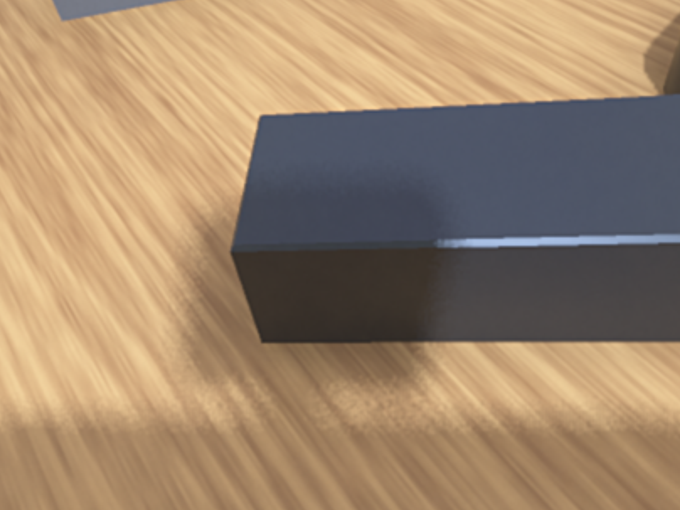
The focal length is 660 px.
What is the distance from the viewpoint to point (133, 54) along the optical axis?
22.4 centimetres

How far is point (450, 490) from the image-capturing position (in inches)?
4.57

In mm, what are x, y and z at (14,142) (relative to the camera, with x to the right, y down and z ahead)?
(-97, -33, 199)

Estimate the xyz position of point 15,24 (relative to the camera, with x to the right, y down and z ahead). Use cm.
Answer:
(-11.8, -8.3, 24.6)

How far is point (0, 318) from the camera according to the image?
0.503 ft

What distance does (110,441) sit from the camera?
129 millimetres

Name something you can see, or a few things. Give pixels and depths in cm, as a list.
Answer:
- block [490, 224]: 11.5 cm

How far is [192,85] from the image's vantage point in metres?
0.209

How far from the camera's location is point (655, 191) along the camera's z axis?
117 mm

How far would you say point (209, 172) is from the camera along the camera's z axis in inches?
7.11

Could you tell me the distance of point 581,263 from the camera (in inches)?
4.53
